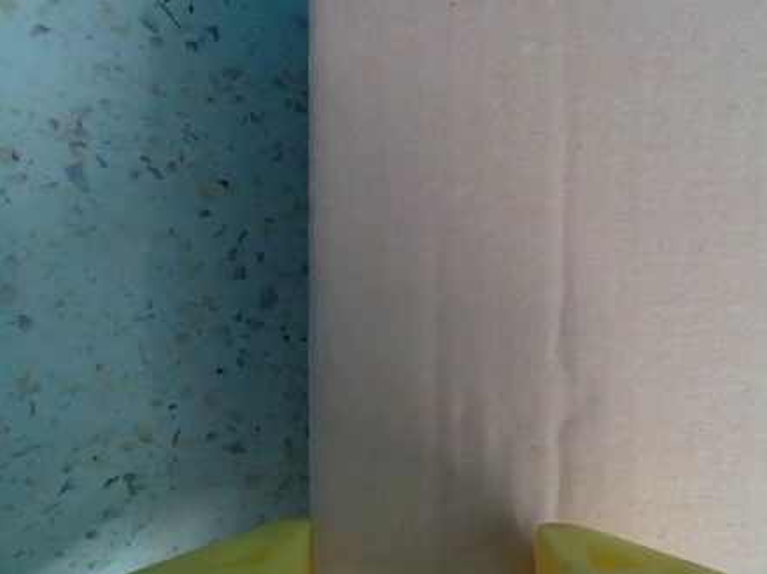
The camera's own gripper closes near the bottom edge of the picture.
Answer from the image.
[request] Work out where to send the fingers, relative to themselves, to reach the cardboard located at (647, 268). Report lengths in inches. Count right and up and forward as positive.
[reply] [1.2, 1.4, 0.7]
